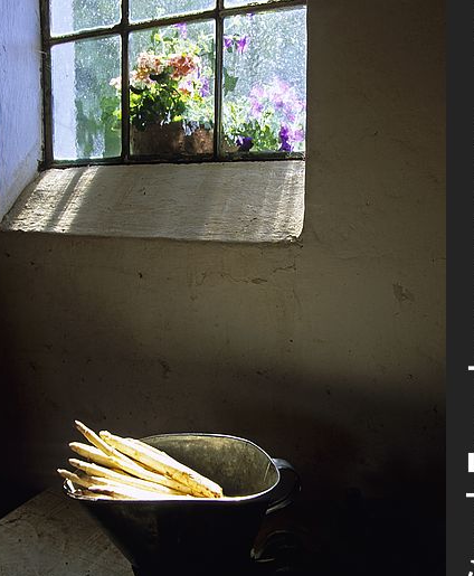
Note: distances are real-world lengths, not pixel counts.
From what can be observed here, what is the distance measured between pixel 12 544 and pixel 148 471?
1.27ft

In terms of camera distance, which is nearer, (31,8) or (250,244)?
(250,244)

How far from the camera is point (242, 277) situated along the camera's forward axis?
1128mm

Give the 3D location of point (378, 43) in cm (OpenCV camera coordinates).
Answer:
(22, -38, 96)

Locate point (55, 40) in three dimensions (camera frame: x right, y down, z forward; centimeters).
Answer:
(-44, -60, 151)

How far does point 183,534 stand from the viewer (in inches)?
29.0

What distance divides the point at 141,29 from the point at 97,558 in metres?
1.09

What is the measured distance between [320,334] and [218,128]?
1.68ft

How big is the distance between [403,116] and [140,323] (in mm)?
656

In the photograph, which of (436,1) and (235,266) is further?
(235,266)

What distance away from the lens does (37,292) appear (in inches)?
56.4

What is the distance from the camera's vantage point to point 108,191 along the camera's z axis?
136 centimetres

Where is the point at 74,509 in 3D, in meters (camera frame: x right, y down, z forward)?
(-0.30, 0.41, 1.17)

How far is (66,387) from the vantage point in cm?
141

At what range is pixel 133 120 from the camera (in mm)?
1387

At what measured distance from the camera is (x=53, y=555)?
1.03 metres

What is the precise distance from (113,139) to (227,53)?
35 cm

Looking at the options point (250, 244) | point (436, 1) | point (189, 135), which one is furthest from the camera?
point (189, 135)

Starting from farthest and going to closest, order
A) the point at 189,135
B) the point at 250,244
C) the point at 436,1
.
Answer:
the point at 189,135
the point at 250,244
the point at 436,1

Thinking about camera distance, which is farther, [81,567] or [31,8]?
[31,8]

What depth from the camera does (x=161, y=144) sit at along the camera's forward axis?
4.45ft

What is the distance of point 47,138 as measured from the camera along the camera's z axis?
1.54 meters
